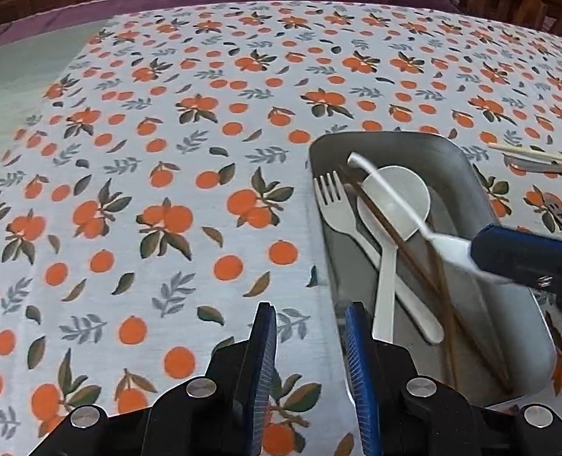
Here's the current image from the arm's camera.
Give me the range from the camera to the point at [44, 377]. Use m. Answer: 0.216
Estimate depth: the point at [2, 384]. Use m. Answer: 0.208
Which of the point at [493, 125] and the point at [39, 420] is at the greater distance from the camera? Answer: point at [493, 125]
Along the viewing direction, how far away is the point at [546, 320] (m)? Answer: 0.234
